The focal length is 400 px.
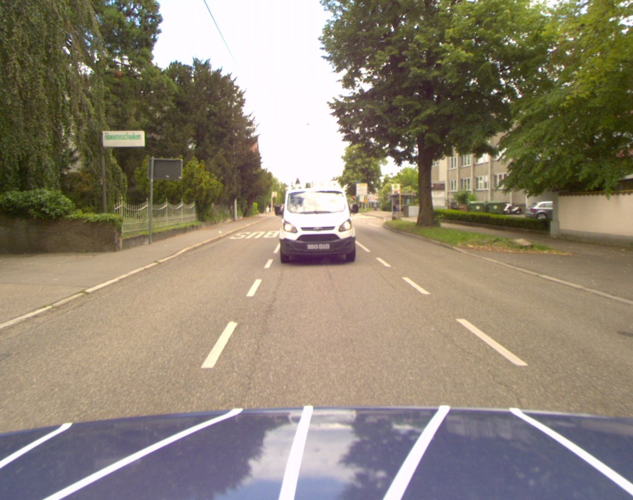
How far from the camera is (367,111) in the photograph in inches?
717

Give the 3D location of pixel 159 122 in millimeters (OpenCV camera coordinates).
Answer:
(-12921, -10442, 31765)

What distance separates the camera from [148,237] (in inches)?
590

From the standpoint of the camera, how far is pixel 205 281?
8972mm

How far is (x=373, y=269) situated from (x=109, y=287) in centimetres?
596

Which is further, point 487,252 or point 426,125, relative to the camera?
point 426,125

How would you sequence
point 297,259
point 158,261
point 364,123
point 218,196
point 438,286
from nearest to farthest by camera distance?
1. point 438,286
2. point 297,259
3. point 158,261
4. point 364,123
5. point 218,196

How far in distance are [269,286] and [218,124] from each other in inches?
961

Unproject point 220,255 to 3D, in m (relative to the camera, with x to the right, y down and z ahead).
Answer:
(-3.24, 0.15, 13.49)

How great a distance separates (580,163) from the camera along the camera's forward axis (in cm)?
1586

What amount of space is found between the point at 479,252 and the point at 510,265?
241cm

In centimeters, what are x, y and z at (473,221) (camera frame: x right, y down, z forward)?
(960, -179, 2478)

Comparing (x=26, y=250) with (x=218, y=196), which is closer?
(x=26, y=250)

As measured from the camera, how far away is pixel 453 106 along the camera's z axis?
58.9ft

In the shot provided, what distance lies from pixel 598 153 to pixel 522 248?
6155mm

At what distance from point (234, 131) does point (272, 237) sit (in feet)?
43.2

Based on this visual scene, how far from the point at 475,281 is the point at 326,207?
498cm

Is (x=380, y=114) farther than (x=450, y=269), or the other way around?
(x=380, y=114)

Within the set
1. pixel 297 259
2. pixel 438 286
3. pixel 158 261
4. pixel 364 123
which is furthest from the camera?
pixel 364 123

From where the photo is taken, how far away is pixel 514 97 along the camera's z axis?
1960cm

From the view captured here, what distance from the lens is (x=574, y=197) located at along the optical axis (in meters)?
15.0

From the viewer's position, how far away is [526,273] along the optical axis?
9.68 m

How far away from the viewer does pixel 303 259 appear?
9.82 metres
